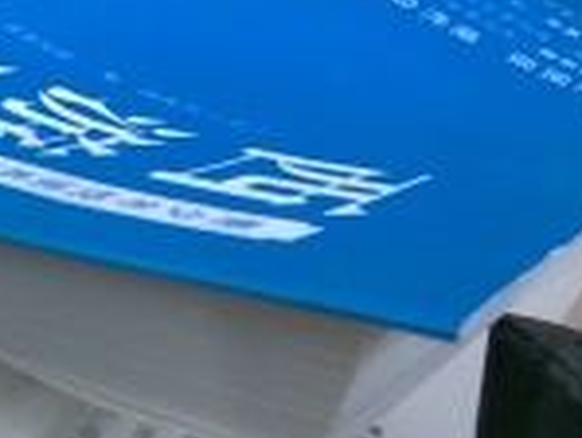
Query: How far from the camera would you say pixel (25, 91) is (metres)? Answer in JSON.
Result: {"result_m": 0.104}
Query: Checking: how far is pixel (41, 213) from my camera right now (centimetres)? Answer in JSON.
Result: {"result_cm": 7.9}
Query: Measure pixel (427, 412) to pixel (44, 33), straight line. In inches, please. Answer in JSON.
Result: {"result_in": 3.9}
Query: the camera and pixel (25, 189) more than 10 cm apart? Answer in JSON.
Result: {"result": false}
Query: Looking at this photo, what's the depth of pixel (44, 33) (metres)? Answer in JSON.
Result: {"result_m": 0.125}
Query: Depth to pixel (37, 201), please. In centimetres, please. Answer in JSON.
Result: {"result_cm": 8.1}
